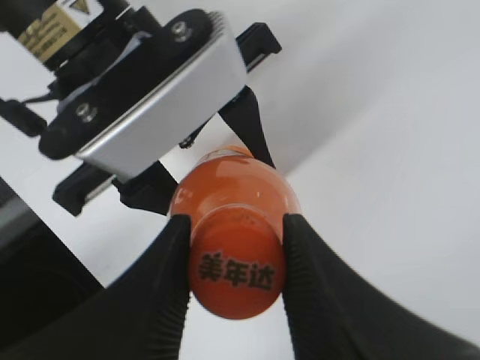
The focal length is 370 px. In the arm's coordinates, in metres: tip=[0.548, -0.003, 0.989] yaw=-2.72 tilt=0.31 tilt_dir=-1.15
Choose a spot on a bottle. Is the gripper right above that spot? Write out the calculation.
Bottle: pixel (235, 198)
Spot straight below the gripper: (238, 243)
Error right in the picture ≈ 0.000 m
Error up in the picture ≈ 0.011 m
Picture right, in the arm's axes = (cos(yaw), sin(yaw)) = (cos(-2.72), sin(-2.72)) = (-0.912, -0.409)
Picture up, in the arm's axes = (-sin(yaw), cos(yaw)) = (0.409, -0.912)
Move = error right · picture right + error up · picture up = 0.000 · (-0.912, -0.409) + 0.011 · (0.409, -0.912) = (0.004, -0.010) m
Target = tip + move = (0.548, -0.003) + (0.004, -0.010) = (0.552, -0.013) m
Distance to move = √(0.004² + (-0.010)²) = 0.011 m
Lined up (within 0.02 m)? 0.011 < 0.02, so yes
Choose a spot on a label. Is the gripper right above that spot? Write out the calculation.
Label: pixel (67, 16)
Spot straight below the gripper: (238, 243)
Error right in the picture ≈ -0.076 m
Error up in the picture ≈ 0.087 m
Picture right, in the arm's axes = (cos(yaw), sin(yaw)) = (cos(-2.72), sin(-2.72)) = (-0.912, -0.409)
Picture up, in the arm's axes = (-sin(yaw), cos(yaw)) = (0.409, -0.912)
Move = error right · picture right + error up · picture up = -0.076 · (-0.912, -0.409) + 0.087 · (0.409, -0.912) = (0.105, -0.048) m
Target = tip + move = (0.548, -0.003) + (0.105, -0.048) = (0.653, -0.051) m
Distance to move = √(0.105² + (-0.048)²) = 0.115 m
Lined up (within 0.02 m)? 0.115 ≥ 0.02, so no
